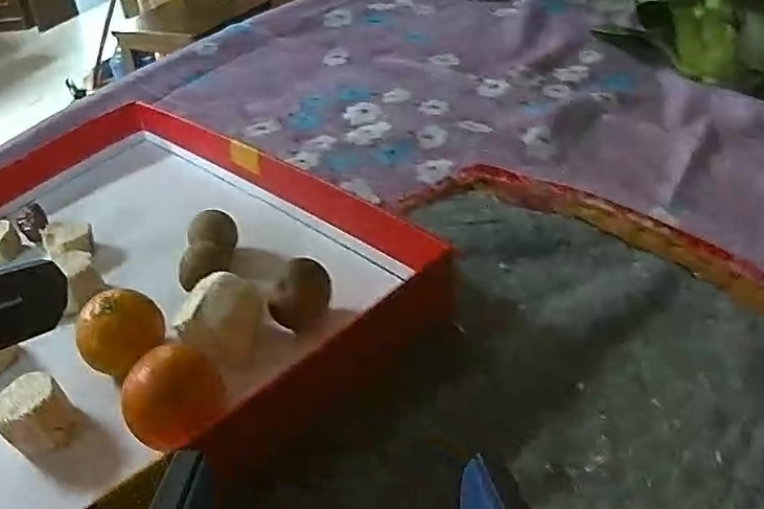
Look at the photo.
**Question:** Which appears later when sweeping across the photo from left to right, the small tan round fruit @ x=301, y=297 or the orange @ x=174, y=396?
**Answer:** the small tan round fruit

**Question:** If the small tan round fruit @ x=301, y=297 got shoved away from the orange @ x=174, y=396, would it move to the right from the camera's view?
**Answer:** yes

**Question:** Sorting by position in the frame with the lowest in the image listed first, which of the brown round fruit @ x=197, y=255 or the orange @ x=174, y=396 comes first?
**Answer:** the orange

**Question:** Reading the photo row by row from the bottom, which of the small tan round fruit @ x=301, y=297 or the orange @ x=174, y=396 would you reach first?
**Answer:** the orange

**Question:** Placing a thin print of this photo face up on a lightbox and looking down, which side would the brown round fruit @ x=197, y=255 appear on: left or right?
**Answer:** left

